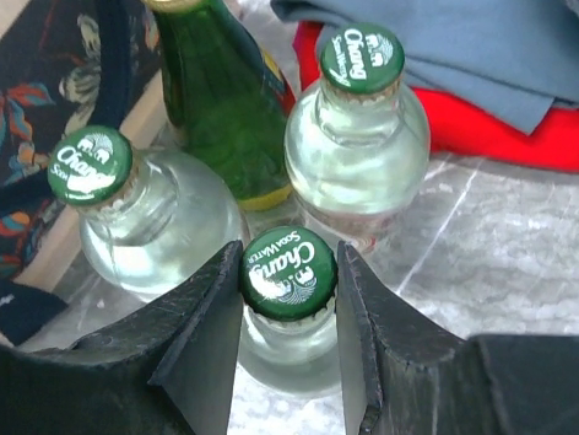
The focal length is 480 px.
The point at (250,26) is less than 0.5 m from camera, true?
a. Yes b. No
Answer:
a.
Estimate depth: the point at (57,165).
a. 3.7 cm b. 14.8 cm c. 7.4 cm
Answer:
b.
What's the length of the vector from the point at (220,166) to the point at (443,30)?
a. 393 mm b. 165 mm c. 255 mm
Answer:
b.
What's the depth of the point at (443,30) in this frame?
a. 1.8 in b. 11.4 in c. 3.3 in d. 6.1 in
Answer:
b.
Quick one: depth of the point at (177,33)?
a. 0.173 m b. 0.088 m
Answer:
a.
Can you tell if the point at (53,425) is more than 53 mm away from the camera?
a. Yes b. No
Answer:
b.
